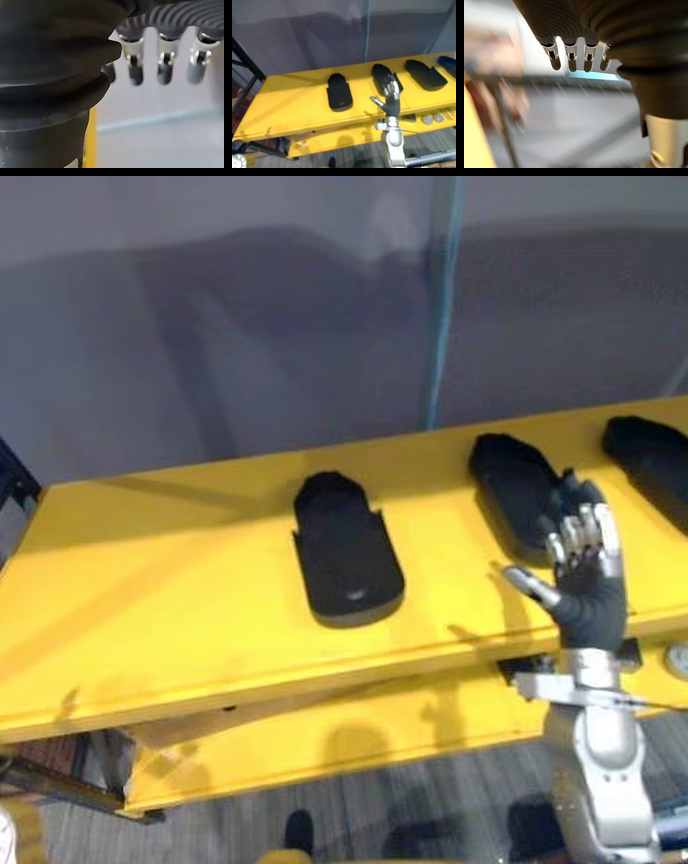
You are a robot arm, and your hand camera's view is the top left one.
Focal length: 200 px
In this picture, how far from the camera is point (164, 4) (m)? around 0.084 meters
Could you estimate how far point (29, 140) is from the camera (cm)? around 7.3 centimeters
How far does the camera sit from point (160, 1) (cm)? around 8.1 centimeters
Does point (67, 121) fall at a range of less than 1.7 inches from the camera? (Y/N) N
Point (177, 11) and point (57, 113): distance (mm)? around 69 millimeters
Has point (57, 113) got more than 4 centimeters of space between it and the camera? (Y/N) Y
